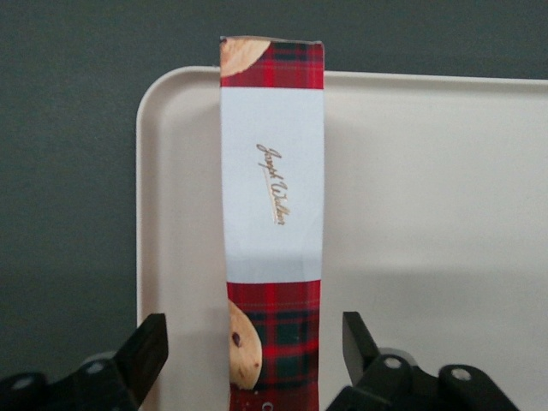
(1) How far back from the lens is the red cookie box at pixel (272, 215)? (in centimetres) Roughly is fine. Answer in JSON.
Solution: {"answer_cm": 13}
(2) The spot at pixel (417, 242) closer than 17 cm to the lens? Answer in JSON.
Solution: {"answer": false}
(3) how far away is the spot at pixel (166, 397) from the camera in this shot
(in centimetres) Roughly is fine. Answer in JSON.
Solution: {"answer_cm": 21}
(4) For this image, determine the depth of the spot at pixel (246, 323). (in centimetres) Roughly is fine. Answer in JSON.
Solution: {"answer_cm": 14}
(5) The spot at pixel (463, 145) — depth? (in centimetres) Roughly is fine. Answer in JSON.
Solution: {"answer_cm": 22}
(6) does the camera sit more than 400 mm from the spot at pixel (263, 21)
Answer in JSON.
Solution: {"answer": false}
